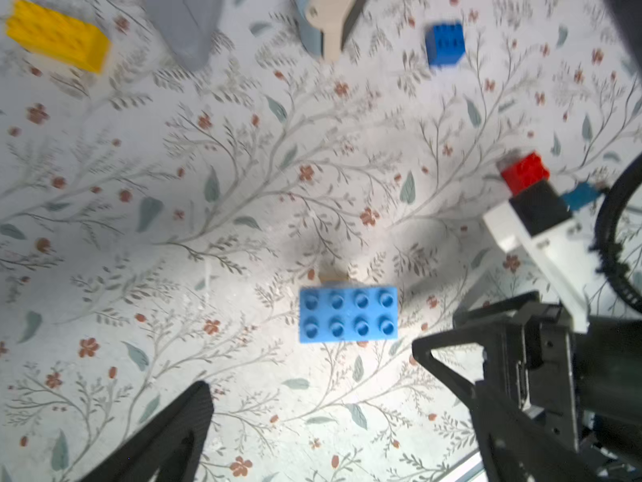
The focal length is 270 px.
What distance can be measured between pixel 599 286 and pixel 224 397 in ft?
1.36

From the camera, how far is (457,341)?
0.598 feet

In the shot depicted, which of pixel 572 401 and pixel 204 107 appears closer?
pixel 572 401

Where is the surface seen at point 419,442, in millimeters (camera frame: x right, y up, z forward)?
(100, -189, 265)

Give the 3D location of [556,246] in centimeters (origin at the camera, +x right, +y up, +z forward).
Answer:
(15.4, -0.3, 16.6)

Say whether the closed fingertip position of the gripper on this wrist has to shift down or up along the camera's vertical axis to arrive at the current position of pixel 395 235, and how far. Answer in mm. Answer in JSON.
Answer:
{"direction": "up", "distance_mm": 56}

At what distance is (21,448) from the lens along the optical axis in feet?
0.81

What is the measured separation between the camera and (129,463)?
0.211ft

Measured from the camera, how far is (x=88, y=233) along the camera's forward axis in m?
0.26

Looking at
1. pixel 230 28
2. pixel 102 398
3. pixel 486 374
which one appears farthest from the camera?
pixel 230 28

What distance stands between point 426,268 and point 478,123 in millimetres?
161

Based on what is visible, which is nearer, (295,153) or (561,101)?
(295,153)

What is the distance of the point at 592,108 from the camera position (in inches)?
11.64

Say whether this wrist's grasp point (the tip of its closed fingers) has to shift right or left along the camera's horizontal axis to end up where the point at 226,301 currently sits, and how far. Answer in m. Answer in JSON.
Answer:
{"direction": "left", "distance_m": 0.094}

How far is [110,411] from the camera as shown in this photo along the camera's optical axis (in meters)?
0.25

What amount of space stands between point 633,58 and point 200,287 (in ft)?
1.83

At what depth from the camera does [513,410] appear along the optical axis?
0.243 feet

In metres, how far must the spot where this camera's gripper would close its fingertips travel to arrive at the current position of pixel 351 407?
0.20

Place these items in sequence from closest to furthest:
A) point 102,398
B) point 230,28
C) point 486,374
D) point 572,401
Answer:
point 572,401 → point 486,374 → point 102,398 → point 230,28

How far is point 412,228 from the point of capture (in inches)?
10.88

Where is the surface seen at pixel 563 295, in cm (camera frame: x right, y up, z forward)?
(15.8, -3.3, 16.5)

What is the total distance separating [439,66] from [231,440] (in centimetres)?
41.1

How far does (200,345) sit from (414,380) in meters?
0.21

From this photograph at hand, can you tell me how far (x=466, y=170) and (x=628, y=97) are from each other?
23.2 centimetres

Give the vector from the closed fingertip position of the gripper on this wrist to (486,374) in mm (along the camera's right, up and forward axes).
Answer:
(104, -33, 78)

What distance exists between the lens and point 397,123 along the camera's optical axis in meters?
0.28
